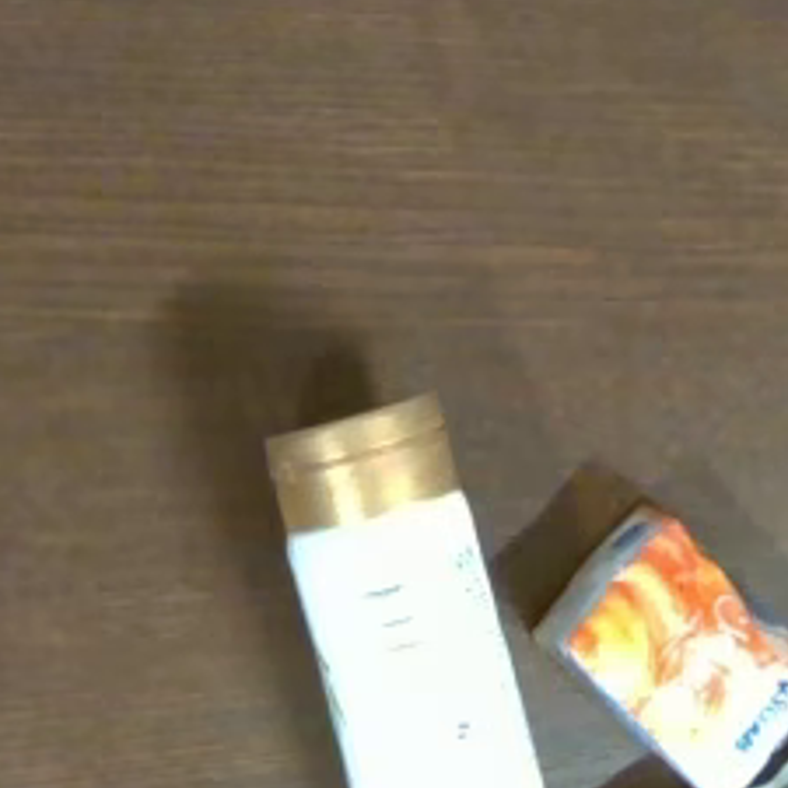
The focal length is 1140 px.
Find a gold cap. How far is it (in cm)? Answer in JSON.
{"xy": [362, 464], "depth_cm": 28.7}
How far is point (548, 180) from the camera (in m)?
0.342
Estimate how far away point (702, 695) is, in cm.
32.5
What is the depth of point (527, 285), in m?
0.341
